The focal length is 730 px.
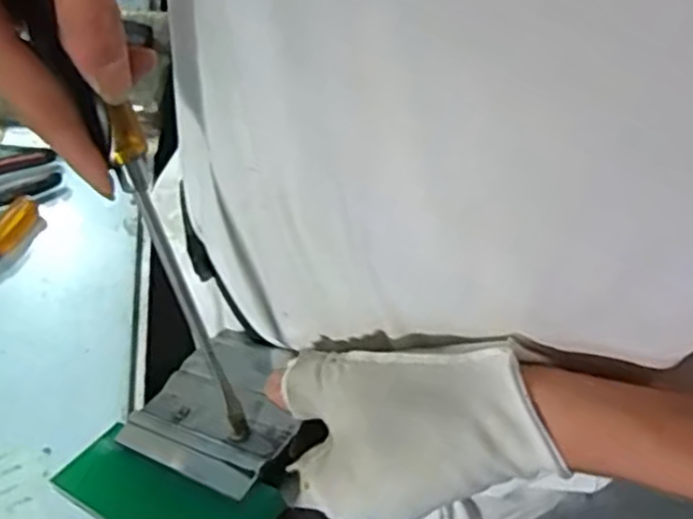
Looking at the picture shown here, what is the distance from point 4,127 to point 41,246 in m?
0.157

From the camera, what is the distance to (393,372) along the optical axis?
0.309 meters

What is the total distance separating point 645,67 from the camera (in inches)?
6.60

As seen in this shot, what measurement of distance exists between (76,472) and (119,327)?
13.42 inches

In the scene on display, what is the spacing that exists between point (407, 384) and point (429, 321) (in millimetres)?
28

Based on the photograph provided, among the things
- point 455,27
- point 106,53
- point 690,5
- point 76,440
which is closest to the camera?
point 690,5

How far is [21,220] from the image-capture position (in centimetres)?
73.4

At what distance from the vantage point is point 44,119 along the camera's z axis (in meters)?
0.263

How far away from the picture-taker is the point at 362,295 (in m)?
0.309

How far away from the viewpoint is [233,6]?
0.806 ft

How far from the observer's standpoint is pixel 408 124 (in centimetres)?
22.3

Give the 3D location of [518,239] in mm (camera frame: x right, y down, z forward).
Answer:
(54, -7, 241)

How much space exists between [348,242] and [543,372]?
93mm

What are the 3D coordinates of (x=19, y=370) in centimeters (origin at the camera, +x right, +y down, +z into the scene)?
(-32.2, 10.9, 69.5)

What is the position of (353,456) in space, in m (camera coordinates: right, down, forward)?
(0.002, 0.082, 0.307)

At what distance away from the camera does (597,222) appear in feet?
0.714

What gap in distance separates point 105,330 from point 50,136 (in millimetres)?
488

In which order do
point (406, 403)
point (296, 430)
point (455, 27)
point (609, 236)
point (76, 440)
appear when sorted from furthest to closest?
point (76, 440), point (296, 430), point (406, 403), point (609, 236), point (455, 27)

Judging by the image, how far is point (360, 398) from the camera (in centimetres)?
31.1

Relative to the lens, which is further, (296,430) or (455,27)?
(296,430)

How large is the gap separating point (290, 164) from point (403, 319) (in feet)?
0.280

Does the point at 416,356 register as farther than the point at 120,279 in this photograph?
No

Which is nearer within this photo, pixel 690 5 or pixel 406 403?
pixel 690 5
